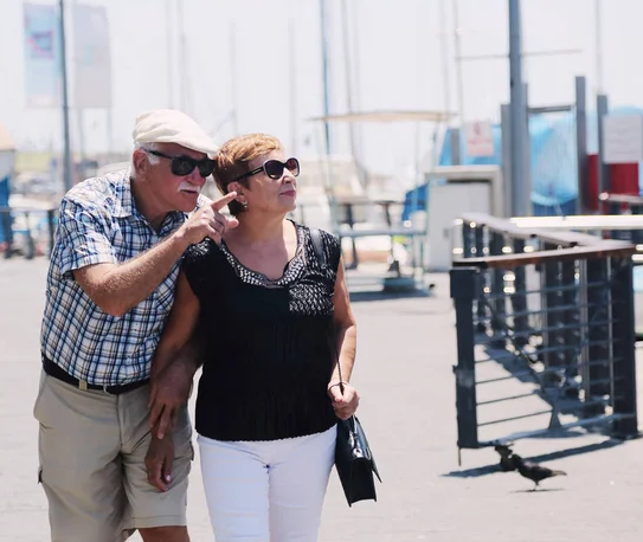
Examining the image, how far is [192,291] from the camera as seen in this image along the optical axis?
4528 mm

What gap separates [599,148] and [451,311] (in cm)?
583

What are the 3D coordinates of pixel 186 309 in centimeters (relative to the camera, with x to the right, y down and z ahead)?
(-41, 12, 456)

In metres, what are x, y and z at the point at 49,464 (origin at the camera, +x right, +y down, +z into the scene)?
(-0.86, 0.61, 4.73)

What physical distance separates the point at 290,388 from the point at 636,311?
987cm

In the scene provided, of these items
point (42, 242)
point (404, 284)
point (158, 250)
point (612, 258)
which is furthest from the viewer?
point (42, 242)

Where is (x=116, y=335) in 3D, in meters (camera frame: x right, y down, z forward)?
(-0.62, 0.19, 4.51)

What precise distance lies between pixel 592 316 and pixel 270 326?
512 centimetres

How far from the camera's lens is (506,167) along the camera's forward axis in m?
23.9

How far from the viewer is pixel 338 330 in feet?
15.8

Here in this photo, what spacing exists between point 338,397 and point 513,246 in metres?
8.18

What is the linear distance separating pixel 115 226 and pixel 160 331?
0.36 metres

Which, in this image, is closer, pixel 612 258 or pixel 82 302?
pixel 82 302

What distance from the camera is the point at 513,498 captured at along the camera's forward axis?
755cm

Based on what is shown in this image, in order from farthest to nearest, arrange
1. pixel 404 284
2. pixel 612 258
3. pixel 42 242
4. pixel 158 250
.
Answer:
pixel 42 242 > pixel 404 284 > pixel 612 258 > pixel 158 250

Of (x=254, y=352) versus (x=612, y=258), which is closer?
(x=254, y=352)

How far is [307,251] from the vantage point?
4.67 metres

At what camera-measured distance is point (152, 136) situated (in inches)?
178

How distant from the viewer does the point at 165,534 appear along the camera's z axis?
15.5ft

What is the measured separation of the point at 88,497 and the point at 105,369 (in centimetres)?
44

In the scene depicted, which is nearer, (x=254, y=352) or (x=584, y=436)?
(x=254, y=352)

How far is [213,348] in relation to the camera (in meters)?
4.56

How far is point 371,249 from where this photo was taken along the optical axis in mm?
33965
